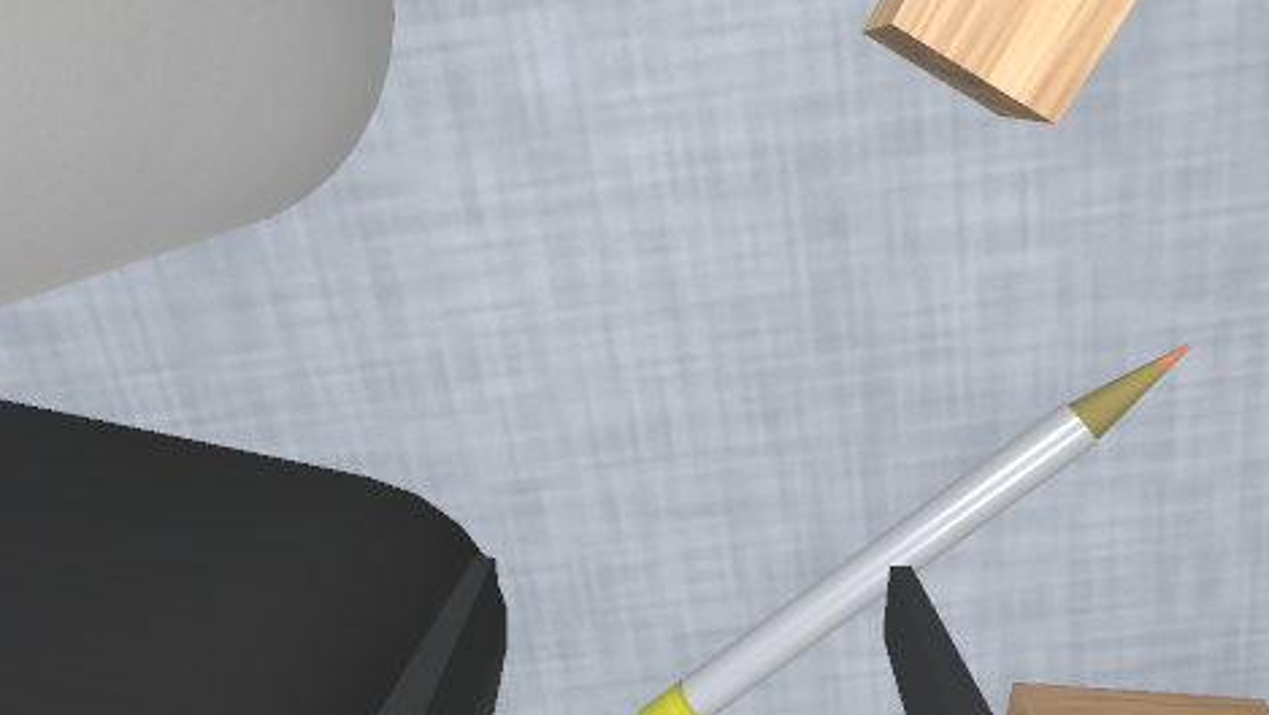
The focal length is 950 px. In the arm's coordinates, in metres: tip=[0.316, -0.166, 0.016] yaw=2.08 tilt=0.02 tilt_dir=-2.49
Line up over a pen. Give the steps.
Pen: at (896, 545)
Spot straight below the gripper: (695, 501)
Offset right in the picture ≈ 0.031 m
Offset up in the picture ≈ -0.004 m
Picture right, in the arm's axes = (cos(yaw), sin(yaw)) = (cos(2.08), sin(2.08)) = (-0.487, 0.873)
Picture up, in the arm's axes = (-sin(yaw), cos(yaw)) = (-0.873, -0.487)
Move = offset right × picture right + offset up × picture up = 0.031 × (-0.487, 0.873) + (-0.004) × (-0.873, -0.487) = (-0.012, 0.029) m
Target = tip + move = (0.316, -0.166) + (-0.012, 0.029) = (0.304, -0.137) m
Length of the move = √((-0.012)² + 0.029²) = 0.031 m
Lined up to begin with (within 0.02 m)? 0.031 ≥ 0.02, so no
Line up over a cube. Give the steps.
Cube: at (1016, 1)
Spot straight below the gripper: (695, 501)
Offset right in the picture ≈ 0.035 m
Offset up in the picture ≈ 0.072 m
Picture right, in the arm's axes = (cos(yaw), sin(yaw)) = (cos(2.08), sin(2.08)) = (-0.487, 0.873)
Picture up, in the arm's axes = (-sin(yaw), cos(yaw)) = (-0.873, -0.487)
Move = offset right × picture right + offset up × picture up = 0.035 × (-0.487, 0.873) + 0.072 × (-0.873, -0.487) = (-0.080, -0.005) m
Target = tip + move = (0.316, -0.166) + (-0.080, -0.005) = (0.236, -0.171) m
Length of the move = √((-0.080)² + (-0.005)²) = 0.080 m
Lined up to begin with (within 0.02 m)? 0.080 ≥ 0.02, so no
